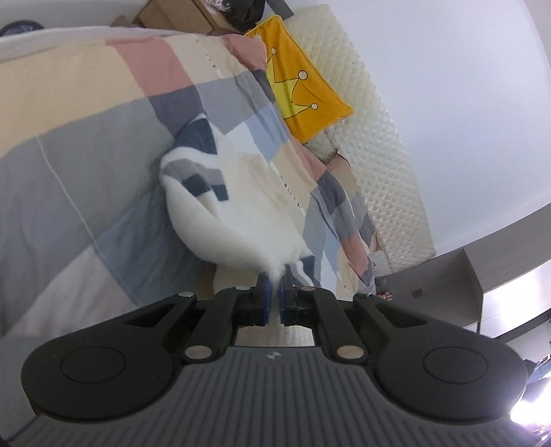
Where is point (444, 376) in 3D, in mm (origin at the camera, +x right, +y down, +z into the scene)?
(41, 39, 44)

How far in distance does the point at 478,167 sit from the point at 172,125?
182.8cm

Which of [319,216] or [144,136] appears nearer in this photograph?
[144,136]

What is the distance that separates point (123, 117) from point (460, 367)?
51.6cm

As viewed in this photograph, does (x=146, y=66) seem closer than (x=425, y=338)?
No

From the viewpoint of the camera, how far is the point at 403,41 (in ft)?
3.653

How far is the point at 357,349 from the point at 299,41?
4.844ft

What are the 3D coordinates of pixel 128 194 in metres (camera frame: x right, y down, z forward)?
(-0.231, -0.036, 0.355)

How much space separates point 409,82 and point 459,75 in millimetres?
364

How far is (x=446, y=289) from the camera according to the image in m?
1.778

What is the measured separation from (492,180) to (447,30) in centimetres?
107.5

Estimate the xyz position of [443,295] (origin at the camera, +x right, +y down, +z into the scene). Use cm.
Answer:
(137.8, 64.9, 176.3)

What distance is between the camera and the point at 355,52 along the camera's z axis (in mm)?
1153

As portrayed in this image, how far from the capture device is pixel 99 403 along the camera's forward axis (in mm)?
35

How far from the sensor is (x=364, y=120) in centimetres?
132.7

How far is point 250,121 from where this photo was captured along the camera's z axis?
868 millimetres

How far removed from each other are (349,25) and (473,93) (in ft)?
2.905

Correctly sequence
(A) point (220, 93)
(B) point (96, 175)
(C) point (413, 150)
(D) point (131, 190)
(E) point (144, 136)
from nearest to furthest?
(B) point (96, 175) < (D) point (131, 190) < (E) point (144, 136) < (A) point (220, 93) < (C) point (413, 150)

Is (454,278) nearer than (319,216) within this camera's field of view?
No

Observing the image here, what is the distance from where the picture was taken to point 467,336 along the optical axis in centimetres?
5.7

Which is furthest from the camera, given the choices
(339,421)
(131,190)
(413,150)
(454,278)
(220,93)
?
(454,278)

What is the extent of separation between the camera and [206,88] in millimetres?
671

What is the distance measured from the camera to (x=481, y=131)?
1235mm
